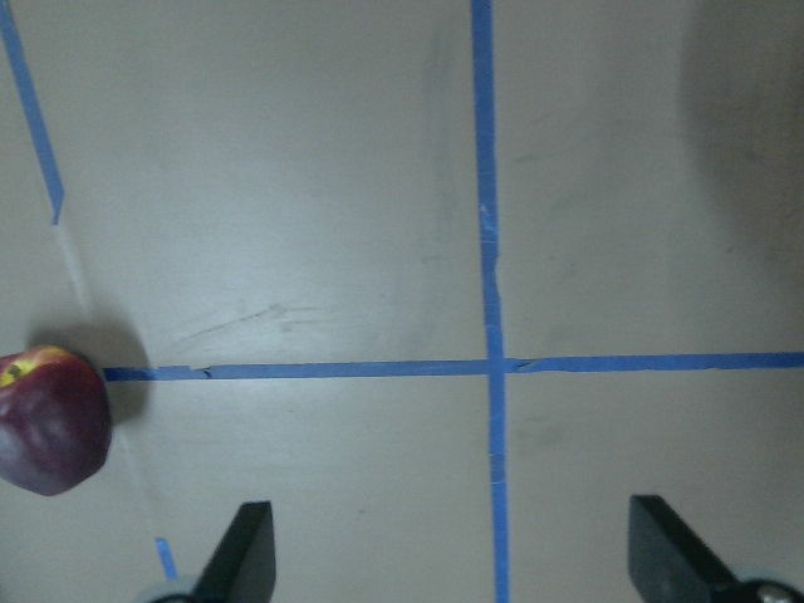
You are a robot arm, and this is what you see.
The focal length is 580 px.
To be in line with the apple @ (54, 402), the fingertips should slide 0.207 m to the left.
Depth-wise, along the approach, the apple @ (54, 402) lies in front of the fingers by 0.162 m.
